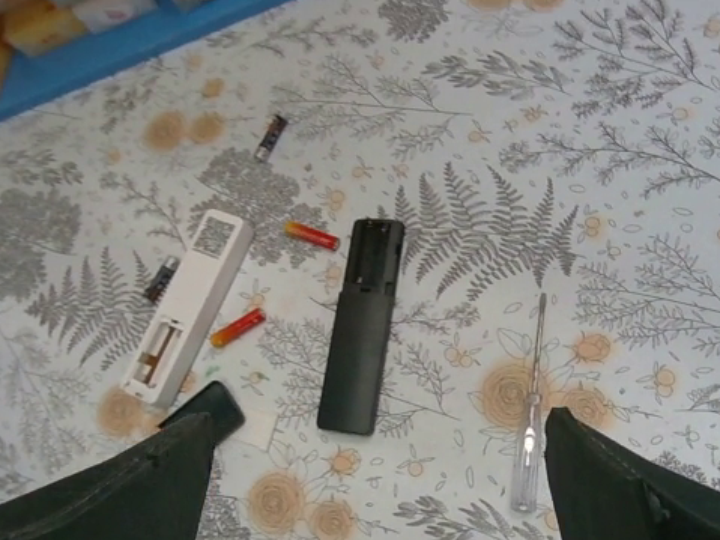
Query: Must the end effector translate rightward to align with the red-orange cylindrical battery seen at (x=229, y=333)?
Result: no
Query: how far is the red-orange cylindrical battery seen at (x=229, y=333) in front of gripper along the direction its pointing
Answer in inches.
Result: roughly 7.9 in
